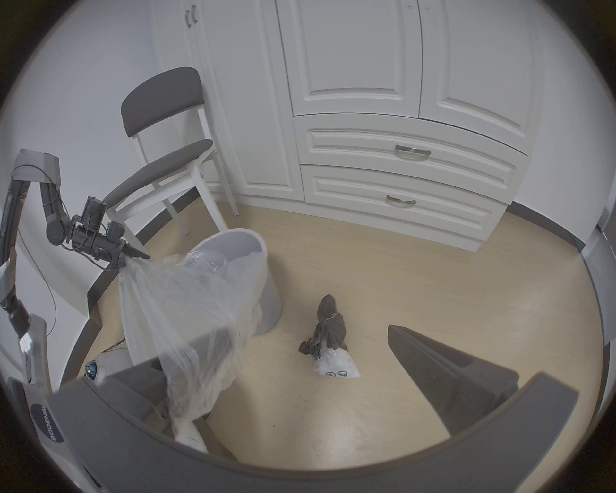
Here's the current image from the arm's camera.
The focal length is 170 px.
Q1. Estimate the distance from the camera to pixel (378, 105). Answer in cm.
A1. Depth: 36.4 cm.

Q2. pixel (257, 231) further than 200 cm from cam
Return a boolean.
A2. False

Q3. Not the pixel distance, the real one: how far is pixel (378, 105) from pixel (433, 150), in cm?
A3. Roughly 20.6 cm in a straight line.

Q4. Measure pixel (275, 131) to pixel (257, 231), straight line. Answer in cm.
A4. 44.2 cm

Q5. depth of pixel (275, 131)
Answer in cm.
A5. Roughly 55.1 cm.

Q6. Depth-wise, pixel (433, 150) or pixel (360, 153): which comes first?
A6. It's pixel (433, 150).

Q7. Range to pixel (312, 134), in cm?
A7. 50.5 cm from the camera.

